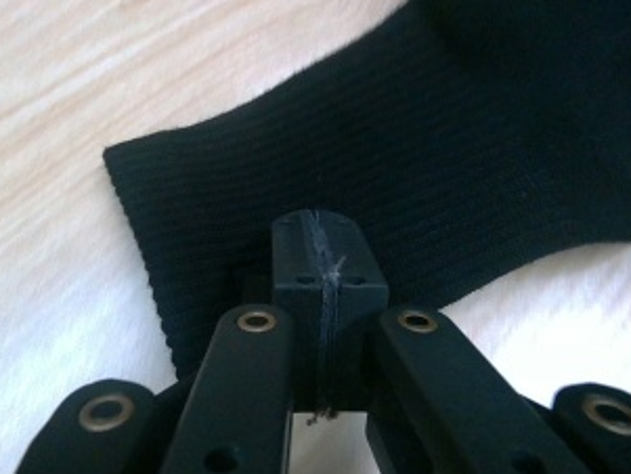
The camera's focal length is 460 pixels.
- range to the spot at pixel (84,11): 146 mm.
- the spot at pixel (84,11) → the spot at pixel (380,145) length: 114 mm.
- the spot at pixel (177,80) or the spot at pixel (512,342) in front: The spot at pixel (512,342).
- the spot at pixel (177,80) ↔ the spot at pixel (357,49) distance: 55 mm.
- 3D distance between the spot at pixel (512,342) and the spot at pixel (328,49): 100 mm.
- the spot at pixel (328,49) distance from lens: 145 mm.
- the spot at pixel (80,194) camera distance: 119 mm.
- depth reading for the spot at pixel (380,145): 111 mm.
